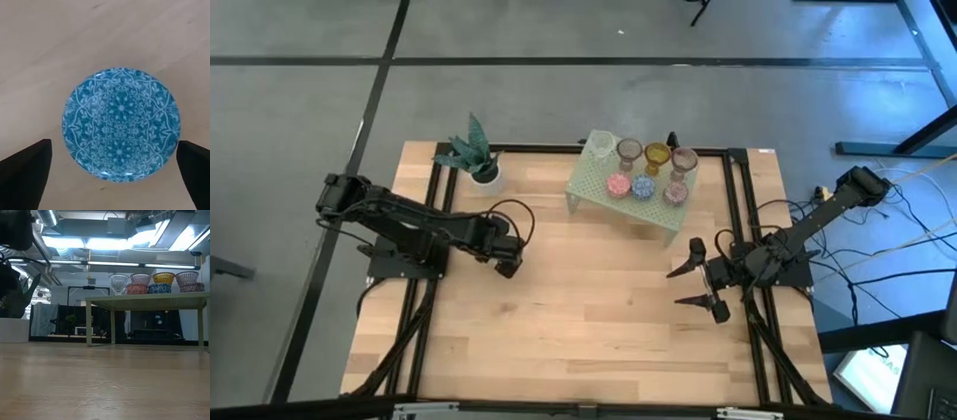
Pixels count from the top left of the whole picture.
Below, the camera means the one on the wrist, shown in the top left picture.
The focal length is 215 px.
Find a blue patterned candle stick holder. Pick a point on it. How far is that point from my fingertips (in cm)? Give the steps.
Where the fingertips would meet: pixel (113, 149), depth: about 11.0 cm
Blue patterned candle stick holder: pixel (121, 123), depth: about 11.1 cm
Forward = object depth - fingertip depth = 11.1 - 11.0 = 0.1 cm
Right of the fingertips: about 0.4 cm
Down from the fingertips: about -1.3 cm
Straight-line distance = sqrt(forward^2 + right^2 + down^2) = sqrt(0.1^2 + 0.4^2 + (-1.3)^2) = 1.4 cm
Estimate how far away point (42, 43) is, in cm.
14.5
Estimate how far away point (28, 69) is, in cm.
15.0
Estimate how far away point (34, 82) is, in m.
0.151
